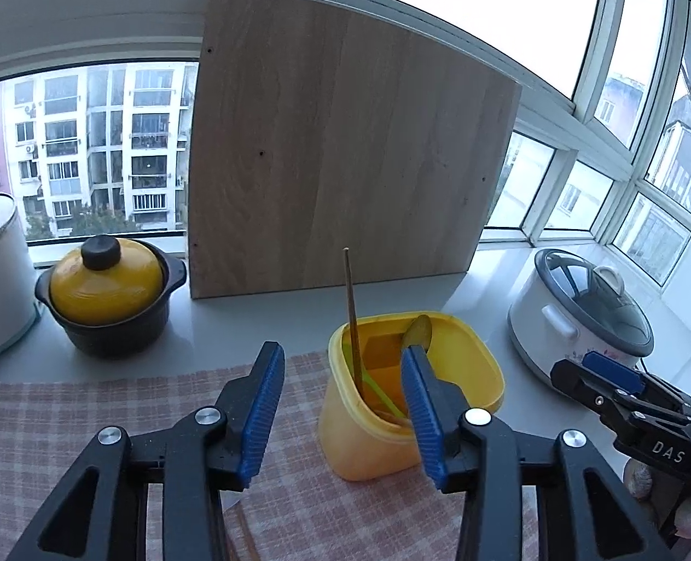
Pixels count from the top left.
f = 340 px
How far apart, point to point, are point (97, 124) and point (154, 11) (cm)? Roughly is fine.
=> It comes to 20 centimetres.
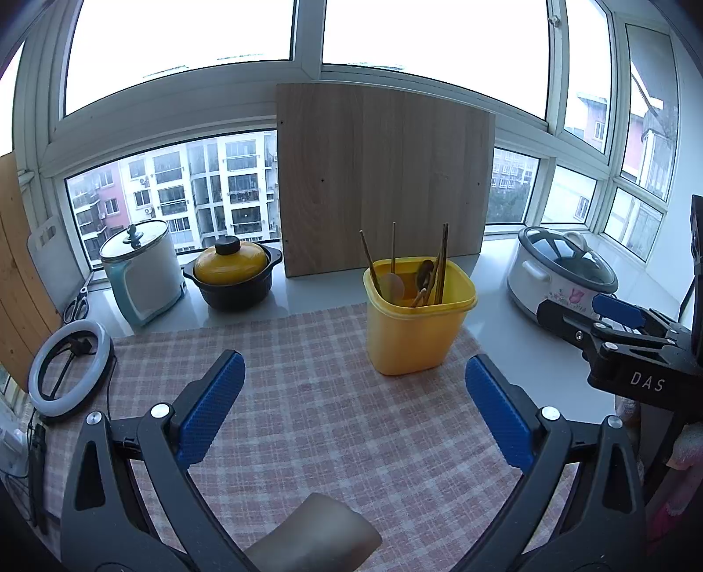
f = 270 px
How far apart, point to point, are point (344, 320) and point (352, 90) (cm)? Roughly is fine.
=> It comes to 45 centimetres.
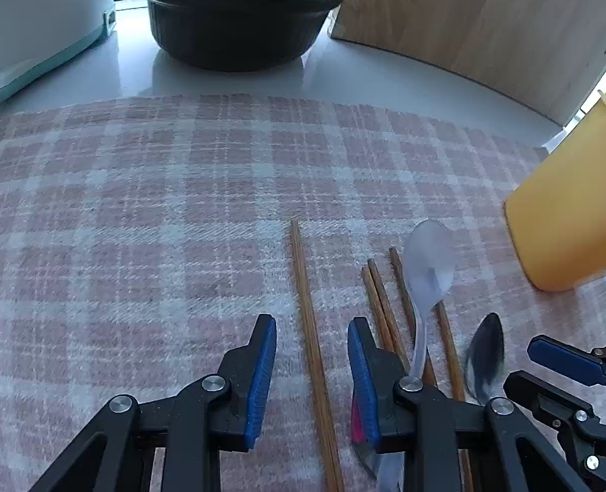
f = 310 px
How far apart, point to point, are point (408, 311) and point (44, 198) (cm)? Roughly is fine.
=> It comes to 22 centimetres.
